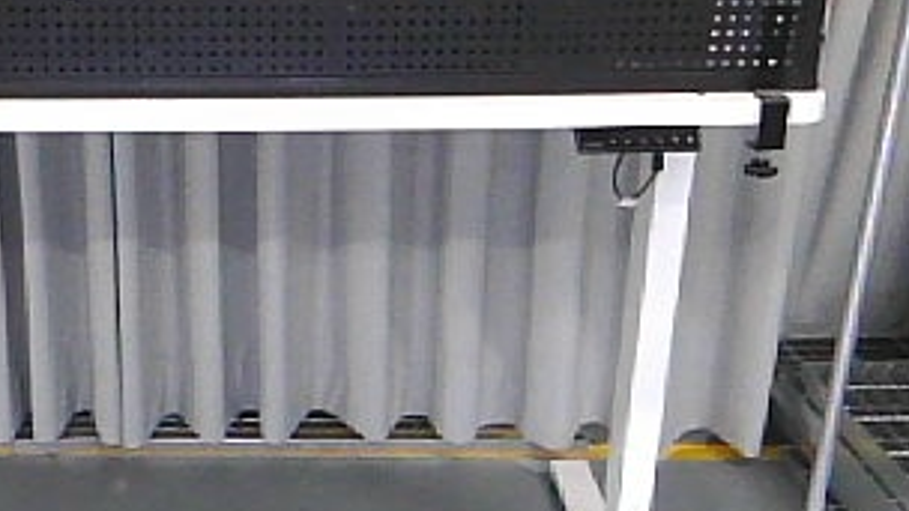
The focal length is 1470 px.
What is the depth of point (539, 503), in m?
2.33
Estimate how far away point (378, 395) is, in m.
2.44
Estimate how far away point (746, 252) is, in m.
2.35
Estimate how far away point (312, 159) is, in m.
2.33
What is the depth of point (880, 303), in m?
2.57
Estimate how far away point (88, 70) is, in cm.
150.0
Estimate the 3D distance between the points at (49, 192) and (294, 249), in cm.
40.0
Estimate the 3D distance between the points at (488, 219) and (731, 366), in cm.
49.4
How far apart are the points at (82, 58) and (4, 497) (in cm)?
107.4
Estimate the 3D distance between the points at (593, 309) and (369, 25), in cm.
102.3
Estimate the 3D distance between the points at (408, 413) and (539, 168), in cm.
49.9
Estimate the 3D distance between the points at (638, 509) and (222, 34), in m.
0.96
